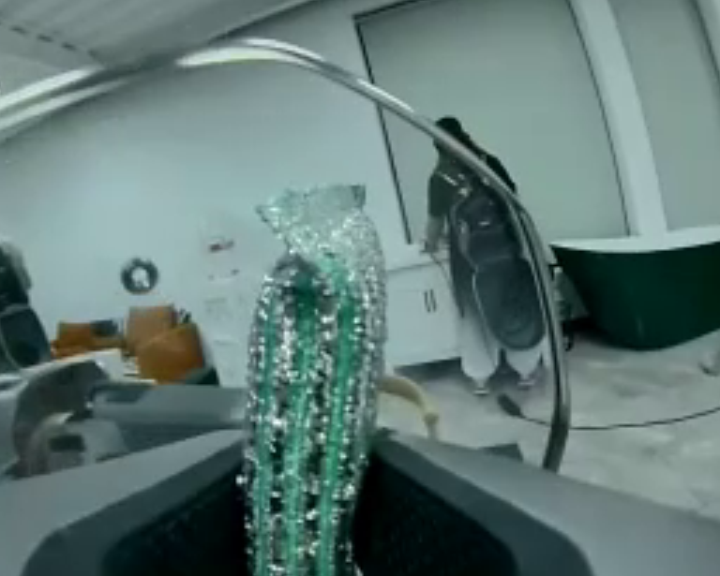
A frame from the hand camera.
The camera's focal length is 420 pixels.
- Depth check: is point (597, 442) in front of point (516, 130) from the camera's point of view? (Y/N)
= Y.
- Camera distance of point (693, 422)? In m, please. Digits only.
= 1.57
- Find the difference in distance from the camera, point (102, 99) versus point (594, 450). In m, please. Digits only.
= 1.59
